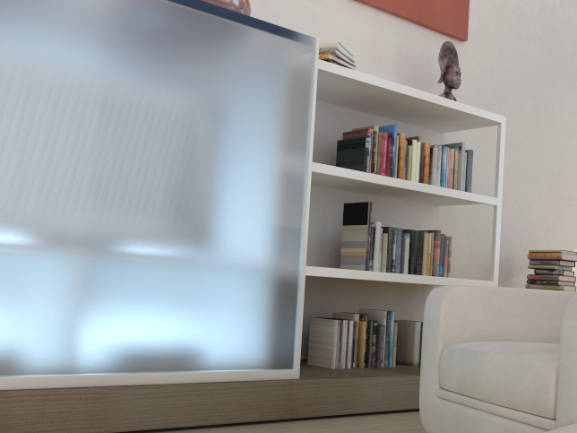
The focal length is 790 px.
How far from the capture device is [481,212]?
502 cm

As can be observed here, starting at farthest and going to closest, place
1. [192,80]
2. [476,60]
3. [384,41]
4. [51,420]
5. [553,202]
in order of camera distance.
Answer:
[553,202]
[476,60]
[384,41]
[192,80]
[51,420]

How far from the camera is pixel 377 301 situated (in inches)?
174

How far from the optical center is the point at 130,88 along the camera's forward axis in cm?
276

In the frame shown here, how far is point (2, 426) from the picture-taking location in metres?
2.42

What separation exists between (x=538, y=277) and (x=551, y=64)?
1.61 metres

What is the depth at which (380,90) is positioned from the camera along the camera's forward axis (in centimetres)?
391

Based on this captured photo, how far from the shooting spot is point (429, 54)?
187 inches

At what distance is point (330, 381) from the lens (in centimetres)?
325

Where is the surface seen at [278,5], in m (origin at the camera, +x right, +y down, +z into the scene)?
(-0.05, -1.05, 4.04)

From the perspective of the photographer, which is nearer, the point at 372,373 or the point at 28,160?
the point at 28,160

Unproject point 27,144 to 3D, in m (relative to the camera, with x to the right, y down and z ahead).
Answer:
(-0.82, -0.22, 2.53)

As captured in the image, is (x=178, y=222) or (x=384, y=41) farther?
(x=384, y=41)

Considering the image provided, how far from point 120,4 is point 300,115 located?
2.76 feet

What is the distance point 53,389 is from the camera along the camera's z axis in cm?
253

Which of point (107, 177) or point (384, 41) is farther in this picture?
point (384, 41)

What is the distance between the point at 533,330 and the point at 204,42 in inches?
63.1

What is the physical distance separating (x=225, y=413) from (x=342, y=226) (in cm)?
137

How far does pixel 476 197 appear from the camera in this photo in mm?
4267

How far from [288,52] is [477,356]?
1.44m

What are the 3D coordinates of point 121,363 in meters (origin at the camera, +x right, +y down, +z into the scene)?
(-0.57, 0.50, 2.71)

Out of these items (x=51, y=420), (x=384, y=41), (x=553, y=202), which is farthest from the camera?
(x=553, y=202)

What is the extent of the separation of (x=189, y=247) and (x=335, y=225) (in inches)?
58.6
